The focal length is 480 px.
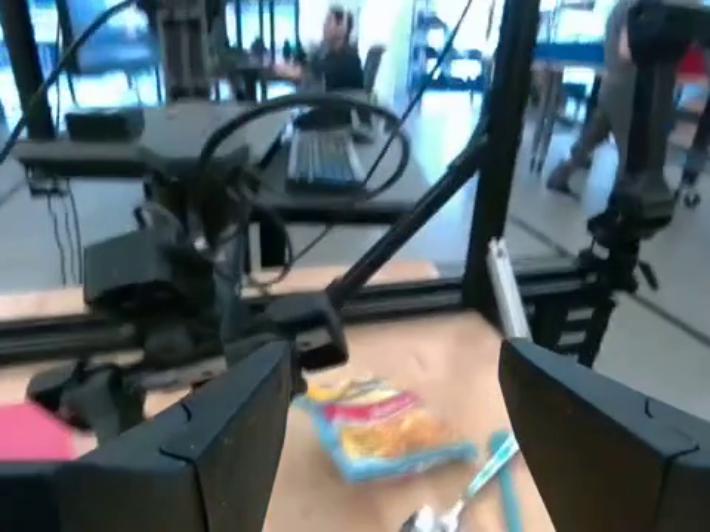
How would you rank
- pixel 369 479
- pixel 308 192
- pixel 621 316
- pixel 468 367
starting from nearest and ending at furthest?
pixel 369 479, pixel 468 367, pixel 308 192, pixel 621 316

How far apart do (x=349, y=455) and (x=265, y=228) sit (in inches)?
22.15

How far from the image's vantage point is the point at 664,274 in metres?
2.731

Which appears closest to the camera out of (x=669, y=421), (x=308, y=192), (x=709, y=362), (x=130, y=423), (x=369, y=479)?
(x=669, y=421)

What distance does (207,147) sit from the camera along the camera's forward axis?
10.73 inches

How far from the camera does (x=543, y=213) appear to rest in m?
3.570

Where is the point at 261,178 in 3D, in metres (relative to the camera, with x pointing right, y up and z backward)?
(-0.188, 0.176, -0.955)

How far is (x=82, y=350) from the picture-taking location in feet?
1.754

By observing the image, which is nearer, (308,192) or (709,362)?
(308,192)

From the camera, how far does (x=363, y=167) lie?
101.4cm

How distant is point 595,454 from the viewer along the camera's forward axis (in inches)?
2.81

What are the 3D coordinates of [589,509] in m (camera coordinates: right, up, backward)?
(0.036, -0.038, -0.073)

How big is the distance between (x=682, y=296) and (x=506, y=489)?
262.5 centimetres

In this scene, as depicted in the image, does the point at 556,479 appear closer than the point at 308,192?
Yes

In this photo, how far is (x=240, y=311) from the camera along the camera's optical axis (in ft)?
1.022

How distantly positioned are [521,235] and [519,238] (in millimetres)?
72

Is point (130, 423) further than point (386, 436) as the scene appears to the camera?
No

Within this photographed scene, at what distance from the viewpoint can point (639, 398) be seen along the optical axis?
74 mm

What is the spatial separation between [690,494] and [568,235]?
11.266 ft

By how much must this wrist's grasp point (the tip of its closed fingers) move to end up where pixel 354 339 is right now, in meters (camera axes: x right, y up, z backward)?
(-0.010, -0.071, -0.488)

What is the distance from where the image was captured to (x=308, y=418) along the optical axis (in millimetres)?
468

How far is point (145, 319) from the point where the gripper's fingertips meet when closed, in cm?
20.5

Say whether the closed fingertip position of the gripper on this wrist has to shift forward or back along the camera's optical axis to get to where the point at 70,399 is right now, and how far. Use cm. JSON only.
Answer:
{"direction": "forward", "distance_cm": 14.2}

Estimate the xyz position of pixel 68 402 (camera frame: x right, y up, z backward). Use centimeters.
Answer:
(-15.5, -7.4, -25.3)

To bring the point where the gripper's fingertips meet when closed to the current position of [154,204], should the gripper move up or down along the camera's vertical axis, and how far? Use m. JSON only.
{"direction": "up", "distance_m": 0.057}

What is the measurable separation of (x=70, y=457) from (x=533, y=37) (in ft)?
1.985

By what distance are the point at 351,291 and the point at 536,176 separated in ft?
14.115
